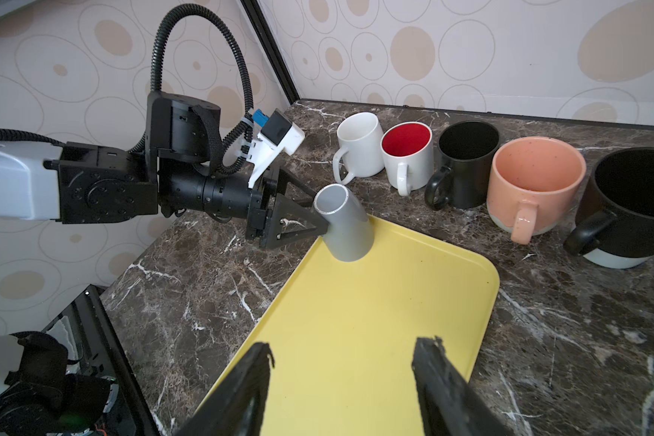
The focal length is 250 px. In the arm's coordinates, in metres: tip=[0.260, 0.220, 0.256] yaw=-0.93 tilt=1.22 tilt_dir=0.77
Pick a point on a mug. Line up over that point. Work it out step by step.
Mug: at (346, 228)
Spot straight below the gripper: (411, 415)
Gap right in the picture ≈ -0.046 m
Gap up in the picture ≈ 0.191 m
Picture right, in the arm's axes = (cos(yaw), sin(yaw)) = (cos(-0.93), sin(-0.93)) = (0.598, -0.802)
Picture up, in the arm's axes = (-sin(yaw), cos(yaw)) = (0.802, 0.598)
Move = gap right × picture right + gap up × picture up = -0.046 × (0.598, -0.802) + 0.191 × (0.802, 0.598) = (0.126, 0.151) m
Target = tip + move = (0.260, 0.220) + (0.126, 0.151) = (0.386, 0.371) m
Length of the move = √(0.126² + 0.151²) = 0.197 m
Lined up before moving (within 0.02 m)? 0.197 ≥ 0.02, so no
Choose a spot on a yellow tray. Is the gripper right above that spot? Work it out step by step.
Yellow tray: at (352, 317)
Spot straight below the gripper: (411, 415)
Gap right in the picture ≈ -0.060 m
Gap up in the picture ≈ 0.102 m
Picture right, in the arm's axes = (cos(yaw), sin(yaw)) = (cos(-0.93), sin(-0.93)) = (0.598, -0.802)
Picture up, in the arm's axes = (-sin(yaw), cos(yaw)) = (0.802, 0.598)
Move = gap right × picture right + gap up × picture up = -0.060 × (0.598, -0.802) + 0.102 × (0.802, 0.598) = (0.046, 0.109) m
Target = tip + move = (0.260, 0.220) + (0.046, 0.109) = (0.306, 0.329) m
Length of the move = √(0.046² + 0.109²) = 0.118 m
Lined up (within 0.02 m)? 0.118 ≥ 0.02, so no
